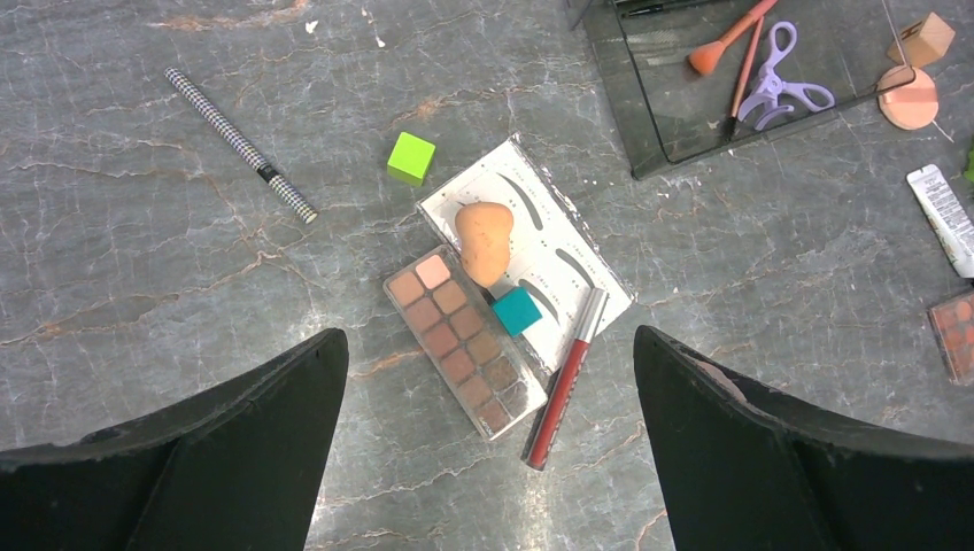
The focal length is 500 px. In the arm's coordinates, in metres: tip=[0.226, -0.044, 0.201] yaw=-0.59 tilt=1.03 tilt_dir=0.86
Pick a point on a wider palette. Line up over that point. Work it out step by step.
Wider palette: pixel (441, 304)
Where the gripper would land: (435, 340)
Error right in the image ≈ 0.005 m
Error up in the image ≈ 0.024 m
Image right, in the arm's axes = (cos(yaw), sin(yaw)) = (cos(-0.59), sin(-0.59)) = (0.831, -0.556)
Image up, in the arm's axes = (-sin(yaw), cos(yaw)) = (0.556, 0.831)
Move = error right · image right + error up · image up = 0.005 · (0.831, -0.556) + 0.024 · (0.556, 0.831) = (0.017, 0.017) m
Target = tip + move = (0.226, -0.044) + (0.017, 0.017) = (0.243, -0.027) m
Length of the move = √(0.017² + 0.017²) = 0.024 m
Lined up already (within 0.02 m)? 0.024 ≥ 0.02, so no
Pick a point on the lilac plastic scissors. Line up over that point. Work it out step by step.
Lilac plastic scissors: pixel (772, 86)
Where the gripper would land: (435, 340)
Error right in the image ≈ 0.263 m
Error up in the image ≈ 0.197 m
Image right, in the arm's axes = (cos(yaw), sin(yaw)) = (cos(-0.59), sin(-0.59)) = (0.831, -0.556)
Image up, in the arm's axes = (-sin(yaw), cos(yaw)) = (0.556, 0.831)
Move = error right · image right + error up · image up = 0.263 · (0.831, -0.556) + 0.197 · (0.556, 0.831) = (0.328, 0.017) m
Target = tip + move = (0.226, -0.044) + (0.328, 0.017) = (0.554, -0.027) m
Length of the move = √(0.328² + 0.017²) = 0.328 m
Lined up already (within 0.02 m)? 0.328 ≥ 0.02, so no
